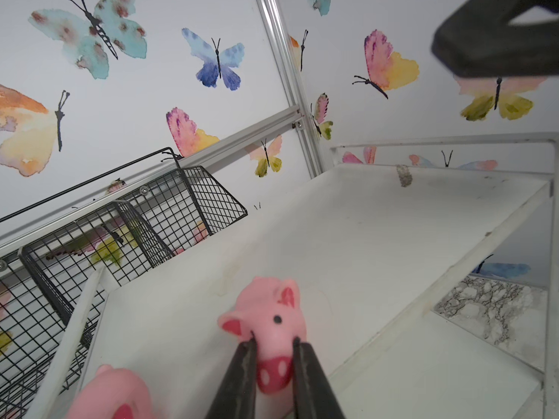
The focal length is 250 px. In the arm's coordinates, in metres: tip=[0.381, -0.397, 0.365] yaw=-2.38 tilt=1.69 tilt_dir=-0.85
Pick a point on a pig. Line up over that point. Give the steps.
Pig: at (269, 314)
Going straight down, the gripper lands at: (271, 351)
Offset right in the image ≈ 0.003 m
Offset up in the image ≈ 0.005 m
Image right, in the arm's axes = (cos(yaw), sin(yaw)) = (cos(-2.38), sin(-2.38)) = (-0.724, -0.690)
Image up, in the arm's axes = (-sin(yaw), cos(yaw)) = (0.690, -0.724)
Move = offset right · image right + offset up · image up = 0.003 · (-0.724, -0.690) + 0.005 · (0.690, -0.724) = (0.001, -0.006) m
Goal = tip + move = (0.381, -0.397) + (0.001, -0.006) = (0.382, -0.403) m
Length of the move = √(0.001² + (-0.006)²) = 0.006 m
Lined up before moving (within 0.02 m)? 0.006 < 0.02, so yes
